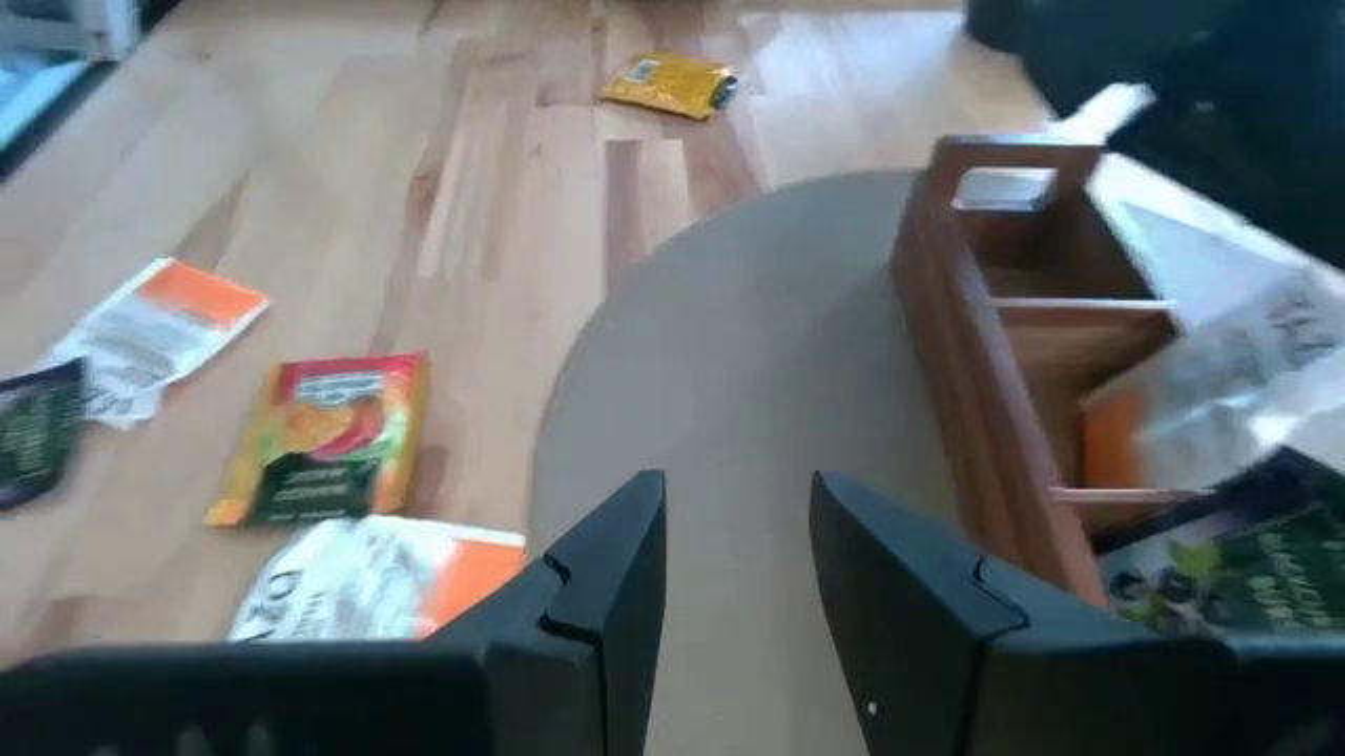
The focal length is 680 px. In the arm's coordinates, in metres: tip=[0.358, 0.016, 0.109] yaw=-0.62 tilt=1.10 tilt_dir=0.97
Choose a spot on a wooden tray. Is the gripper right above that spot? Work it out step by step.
Wooden tray: at (1039, 316)
Going straight down, the gripper lands at: (731, 718)
Error right in the picture ≈ 0.113 m
Error up in the picture ≈ 0.120 m
Picture right, in the arm's axes = (cos(yaw), sin(yaw)) = (cos(-0.62), sin(-0.62)) = (0.814, -0.581)
Picture up, in the arm's axes = (-sin(yaw), cos(yaw)) = (0.581, 0.814)
Move = error right * picture right + error up * picture up = 0.113 * (0.814, -0.581) + 0.120 * (0.581, 0.814) = (0.162, 0.032) m
New position = tip + move = (0.358, 0.016) + (0.162, 0.032) = (0.520, 0.048) m
Length of the move = sqrt(0.162^2 + 0.032^2) = 0.165 m
Lined up (within 0.02 m)? 0.165 >= 0.02, so no
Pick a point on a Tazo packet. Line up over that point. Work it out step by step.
Tazo packet: at (324, 460)
Going straight down, the gripper lands at: (731, 718)
Error right in the picture ≈ -0.146 m
Error up in the picture ≈ 0.085 m
Picture right, in the arm's axes = (cos(yaw), sin(yaw)) = (cos(-0.62), sin(-0.62)) = (0.814, -0.581)
Picture up, in the arm's axes = (-sin(yaw), cos(yaw)) = (0.581, 0.814)
Move = error right * picture right + error up * picture up = -0.146 * (0.814, -0.581) + 0.085 * (0.581, 0.814) = (-0.069, 0.154) m
New position = tip + move = (0.358, 0.016) + (-0.069, 0.154) = (0.289, 0.170) m
Length of the move = sqrt((-0.069)^2 + 0.154^2) = 0.169 m
Lined up to begin with (within 0.02 m)? 0.169 >= 0.02, so no
